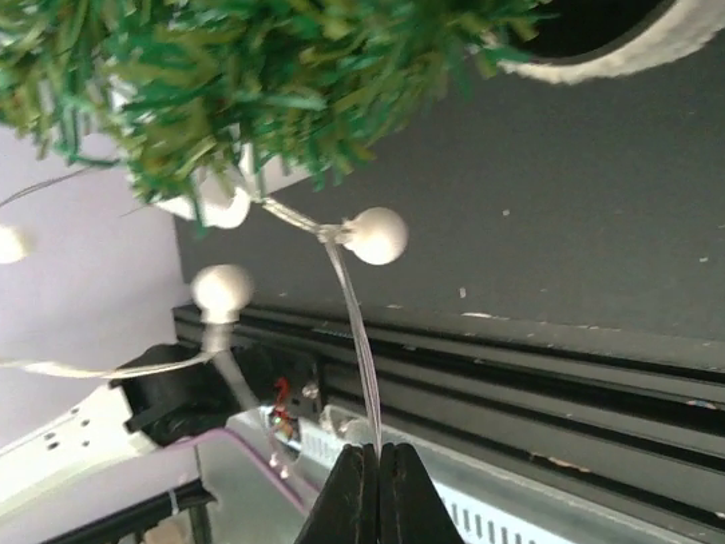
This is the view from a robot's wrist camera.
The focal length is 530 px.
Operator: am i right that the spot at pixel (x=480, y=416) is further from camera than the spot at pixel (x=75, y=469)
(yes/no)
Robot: No.
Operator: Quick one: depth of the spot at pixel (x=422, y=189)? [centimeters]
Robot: 35.9 centimeters.
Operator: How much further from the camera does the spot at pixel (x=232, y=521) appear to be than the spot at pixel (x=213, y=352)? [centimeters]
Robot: 25.0 centimeters.
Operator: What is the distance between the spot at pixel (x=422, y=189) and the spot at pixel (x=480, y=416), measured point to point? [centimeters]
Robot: 15.9 centimeters.
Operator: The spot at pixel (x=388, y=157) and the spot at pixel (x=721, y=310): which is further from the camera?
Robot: The spot at pixel (x=388, y=157).
